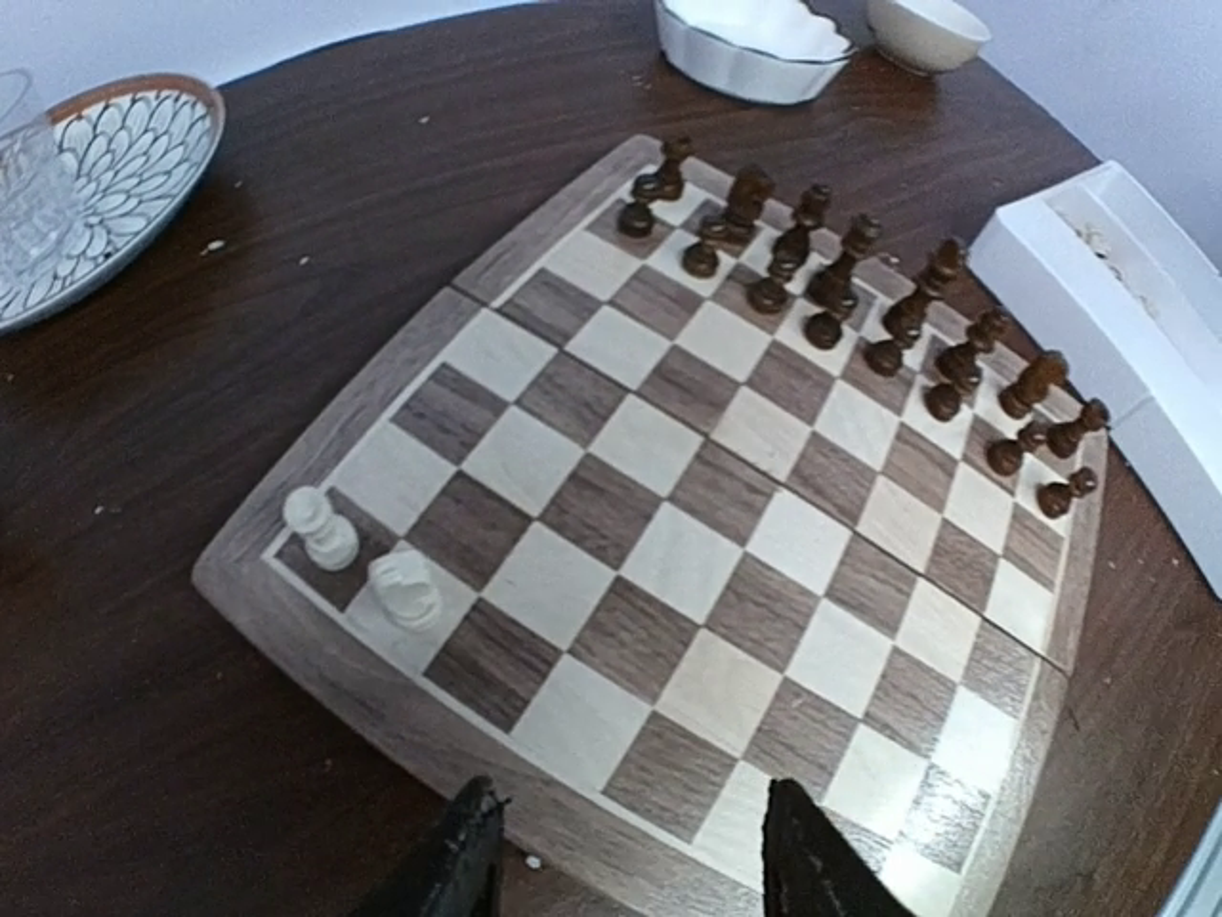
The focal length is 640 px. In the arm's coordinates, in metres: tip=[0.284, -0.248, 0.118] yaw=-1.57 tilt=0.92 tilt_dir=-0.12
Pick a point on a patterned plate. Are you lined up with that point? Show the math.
Patterned plate: pixel (115, 163)
Where the gripper would land if lowered straight down: (590, 801)
Gap right in the image ~ -0.299 m
Gap up in the image ~ 0.290 m
Image right, in the arm's axes = (cos(yaw), sin(yaw)) = (cos(-1.57), sin(-1.57)) = (0.001, -1.000)
Image up, in the arm's axes = (-sin(yaw), cos(yaw)) = (1.000, 0.001)
Move = gap right * image right + gap up * image up = -0.299 * (0.001, -1.000) + 0.290 * (1.000, 0.001) = (0.290, 0.299) m
Target = tip + move = (0.284, -0.248) + (0.290, 0.299) = (0.574, 0.051) m
Distance to move = sqrt(0.290**2 + 0.299**2) = 0.417 m
Lined up (within 0.02 m)? 0.417 >= 0.02, so no
